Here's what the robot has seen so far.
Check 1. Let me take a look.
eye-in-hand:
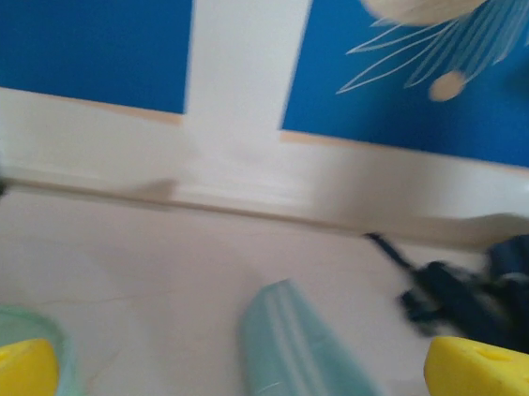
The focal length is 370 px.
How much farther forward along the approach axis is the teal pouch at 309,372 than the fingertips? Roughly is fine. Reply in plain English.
146 millimetres more.
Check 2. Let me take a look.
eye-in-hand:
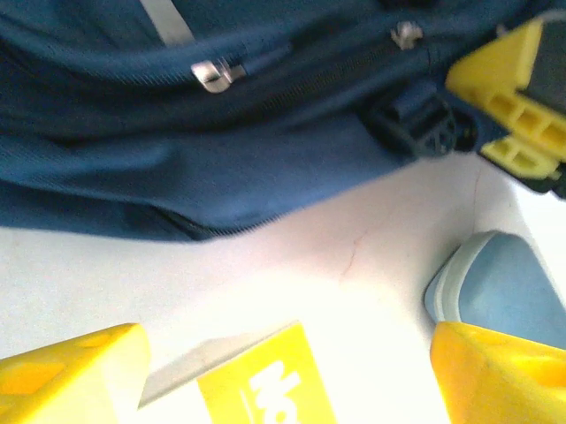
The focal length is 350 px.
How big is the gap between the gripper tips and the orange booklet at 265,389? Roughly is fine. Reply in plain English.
Around 103 millimetres to the orange booklet at 265,389.
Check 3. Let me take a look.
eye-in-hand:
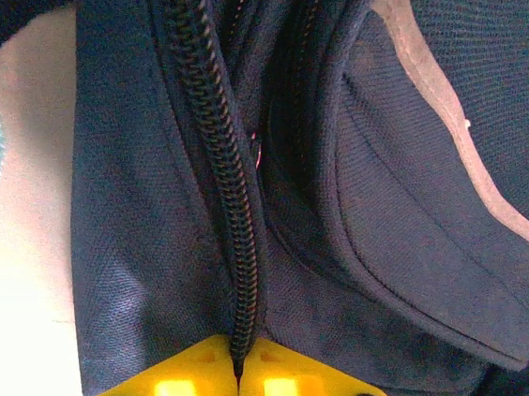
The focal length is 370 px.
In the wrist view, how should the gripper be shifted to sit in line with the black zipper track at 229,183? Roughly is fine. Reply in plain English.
3 millimetres to the left and 44 millimetres up, roughly.
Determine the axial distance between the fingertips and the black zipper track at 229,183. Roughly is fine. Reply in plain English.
I'd say 6 millimetres.
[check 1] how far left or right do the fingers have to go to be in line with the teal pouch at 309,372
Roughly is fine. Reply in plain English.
My estimate is 58 millimetres to the right.
